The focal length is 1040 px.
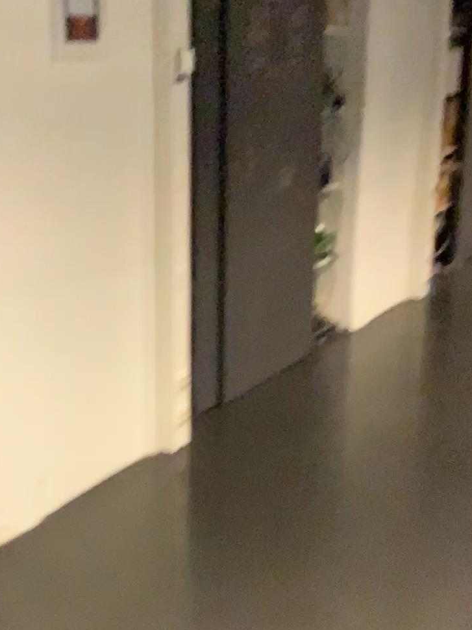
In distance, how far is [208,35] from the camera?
4.31m

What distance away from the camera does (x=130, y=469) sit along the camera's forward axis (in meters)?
4.05

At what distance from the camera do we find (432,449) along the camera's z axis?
14.1 ft

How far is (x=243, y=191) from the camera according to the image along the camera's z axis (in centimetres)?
482

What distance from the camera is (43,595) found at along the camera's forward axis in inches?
118

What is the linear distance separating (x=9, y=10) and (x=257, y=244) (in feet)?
6.72

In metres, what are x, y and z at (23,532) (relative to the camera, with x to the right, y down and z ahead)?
(-0.71, 0.73, 3.41)

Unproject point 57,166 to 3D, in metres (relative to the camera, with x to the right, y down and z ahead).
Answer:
(-0.59, -0.48, 3.45)

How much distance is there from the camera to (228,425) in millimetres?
4523

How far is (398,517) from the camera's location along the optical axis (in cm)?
362

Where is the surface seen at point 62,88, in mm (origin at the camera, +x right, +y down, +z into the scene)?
(-564, -730, 3429)

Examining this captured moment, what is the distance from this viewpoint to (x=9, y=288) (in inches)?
127

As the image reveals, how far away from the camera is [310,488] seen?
3864 millimetres
